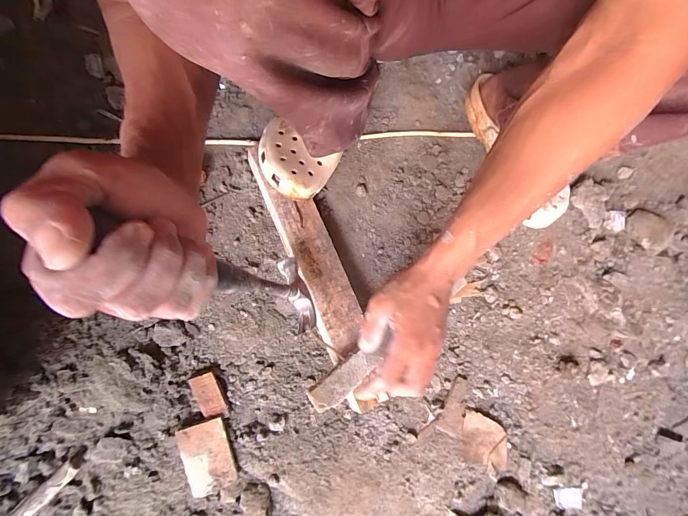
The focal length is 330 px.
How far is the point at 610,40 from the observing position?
21.1 cm

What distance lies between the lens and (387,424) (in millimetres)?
469

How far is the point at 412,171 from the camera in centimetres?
52.6

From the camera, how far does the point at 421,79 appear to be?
537 millimetres

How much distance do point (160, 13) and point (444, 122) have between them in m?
0.49

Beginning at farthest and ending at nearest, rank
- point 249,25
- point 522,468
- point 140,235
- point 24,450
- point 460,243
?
point 522,468, point 24,450, point 460,243, point 140,235, point 249,25

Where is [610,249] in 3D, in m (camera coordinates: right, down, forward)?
(0.445, -0.014, 0.544)

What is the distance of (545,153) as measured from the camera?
0.828ft

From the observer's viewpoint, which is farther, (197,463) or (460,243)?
(197,463)

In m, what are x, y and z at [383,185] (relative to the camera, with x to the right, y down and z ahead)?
(0.064, -0.116, 0.519)

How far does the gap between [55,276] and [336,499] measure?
456 mm

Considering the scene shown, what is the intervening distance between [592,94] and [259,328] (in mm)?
428

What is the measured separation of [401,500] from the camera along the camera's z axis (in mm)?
456

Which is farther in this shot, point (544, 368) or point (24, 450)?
point (544, 368)

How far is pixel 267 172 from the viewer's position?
43.5cm

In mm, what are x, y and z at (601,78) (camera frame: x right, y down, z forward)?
(170, -118, 215)

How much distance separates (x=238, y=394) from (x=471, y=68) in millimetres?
636

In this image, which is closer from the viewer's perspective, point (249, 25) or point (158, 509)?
point (249, 25)

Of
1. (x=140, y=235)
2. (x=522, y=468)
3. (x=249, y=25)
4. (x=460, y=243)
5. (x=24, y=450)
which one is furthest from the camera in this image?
(x=522, y=468)

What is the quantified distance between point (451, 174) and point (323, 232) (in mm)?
242

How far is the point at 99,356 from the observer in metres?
0.40

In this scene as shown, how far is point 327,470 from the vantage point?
45.0 cm

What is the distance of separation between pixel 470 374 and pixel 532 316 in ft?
0.47
